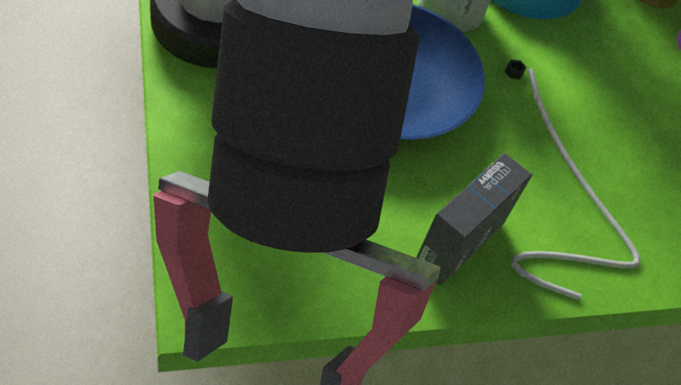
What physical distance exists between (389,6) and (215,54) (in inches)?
17.26

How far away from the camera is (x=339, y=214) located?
1.066ft

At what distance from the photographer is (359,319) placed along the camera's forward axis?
0.631 m

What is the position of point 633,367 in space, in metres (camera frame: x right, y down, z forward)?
(0.459, 0.275, 1.362)

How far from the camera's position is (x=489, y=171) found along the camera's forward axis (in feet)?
2.082

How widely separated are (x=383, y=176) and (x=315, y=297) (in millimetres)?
312

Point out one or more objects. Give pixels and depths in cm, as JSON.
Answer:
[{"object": "nut", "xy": [517, 66], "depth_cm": 79.5}]

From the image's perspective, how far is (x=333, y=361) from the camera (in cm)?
36.1

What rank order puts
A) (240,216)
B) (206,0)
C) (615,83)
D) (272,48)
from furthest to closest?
(615,83) > (206,0) > (240,216) > (272,48)

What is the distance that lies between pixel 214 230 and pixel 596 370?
2.909 feet

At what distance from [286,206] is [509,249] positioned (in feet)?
1.309

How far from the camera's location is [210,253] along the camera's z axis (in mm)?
397

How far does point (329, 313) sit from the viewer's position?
24.80 inches

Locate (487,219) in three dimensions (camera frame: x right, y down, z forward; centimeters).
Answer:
(10.4, 1.9, 61.5)

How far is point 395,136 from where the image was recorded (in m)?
0.330

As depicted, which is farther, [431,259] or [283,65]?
[431,259]

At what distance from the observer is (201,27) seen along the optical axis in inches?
28.28

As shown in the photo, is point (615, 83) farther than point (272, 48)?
Yes
